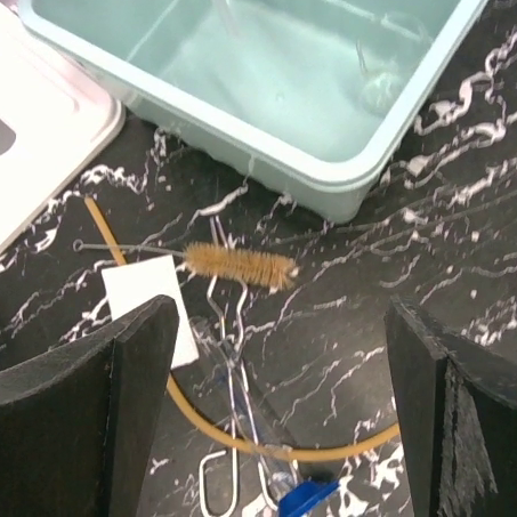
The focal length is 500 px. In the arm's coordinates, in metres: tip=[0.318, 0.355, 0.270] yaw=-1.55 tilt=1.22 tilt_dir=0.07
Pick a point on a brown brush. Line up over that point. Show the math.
Brown brush: pixel (237, 265)
Spot straight below the gripper: (332, 379)
Offset right in the picture ≈ -0.072 m
Offset up in the picture ≈ 0.090 m
Picture right, in the arm's axes = (cos(yaw), sin(yaw)) = (cos(-1.55), sin(-1.55)) = (0.021, -1.000)
Picture up, in the arm's axes = (-sin(yaw), cos(yaw)) = (1.000, 0.021)
Move = offset right × picture right + offset up × picture up = -0.072 × (0.021, -1.000) + 0.090 × (1.000, 0.021) = (0.088, 0.074) m
Goal = tip + move = (0.318, 0.355) + (0.088, 0.074) = (0.406, 0.429) m
Length of the move = √(0.088² + 0.074²) = 0.115 m
Lined up to begin with (within 0.02 m)? 0.115 ≥ 0.02, so no
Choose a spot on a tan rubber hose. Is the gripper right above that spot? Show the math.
Tan rubber hose: pixel (305, 454)
Spot straight below the gripper: (332, 379)
Offset right in the picture ≈ -0.021 m
Offset up in the picture ≈ -0.055 m
Picture right, in the arm's axes = (cos(yaw), sin(yaw)) = (cos(-1.55), sin(-1.55)) = (0.021, -1.000)
Picture up, in the arm's axes = (-sin(yaw), cos(yaw)) = (1.000, 0.021)
Move = offset right × picture right + offset up × picture up = -0.021 × (0.021, -1.000) + (-0.055) × (1.000, 0.021) = (-0.055, 0.020) m
Goal = tip + move = (0.318, 0.355) + (-0.055, 0.020) = (0.263, 0.375) m
Length of the move = √((-0.055)² + 0.020²) = 0.059 m
Lined up (within 0.02 m)? 0.059 ≥ 0.02, so no
